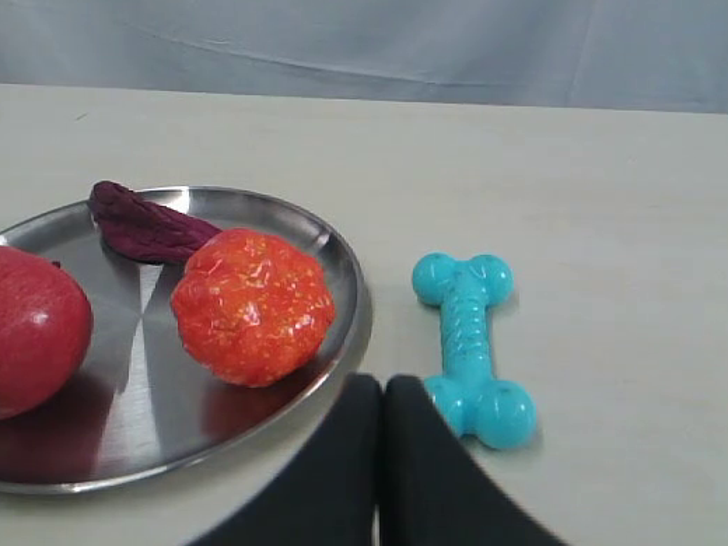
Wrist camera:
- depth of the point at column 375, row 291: 434 mm
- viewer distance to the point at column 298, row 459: 87 mm
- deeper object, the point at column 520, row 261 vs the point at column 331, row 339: the point at column 520, row 261
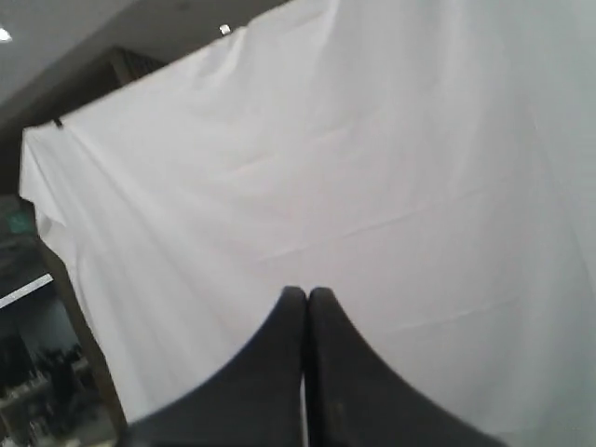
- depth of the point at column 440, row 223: 871 mm
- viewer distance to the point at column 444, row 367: 922 mm
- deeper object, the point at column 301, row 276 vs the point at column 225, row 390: the point at column 301, row 276
